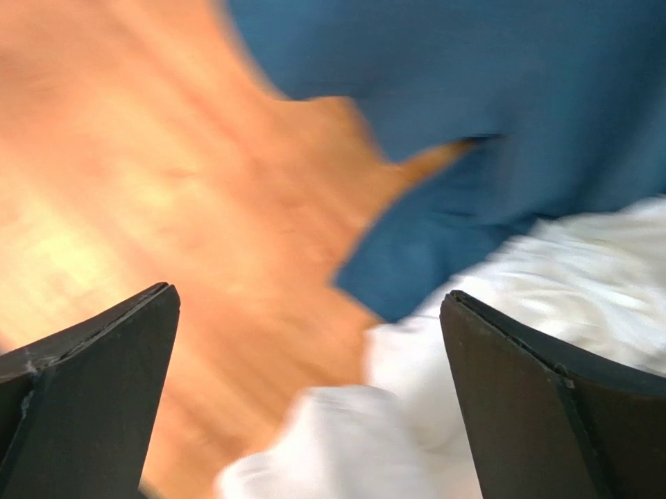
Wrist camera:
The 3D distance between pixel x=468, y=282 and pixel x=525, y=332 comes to 28.4 centimeters.
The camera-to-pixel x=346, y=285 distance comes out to 41.8 centimeters.
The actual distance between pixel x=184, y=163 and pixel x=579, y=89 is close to 32.1 centimeters.
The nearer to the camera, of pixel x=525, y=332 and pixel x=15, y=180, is pixel x=525, y=332.
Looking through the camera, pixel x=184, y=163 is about 40.5 centimeters away.
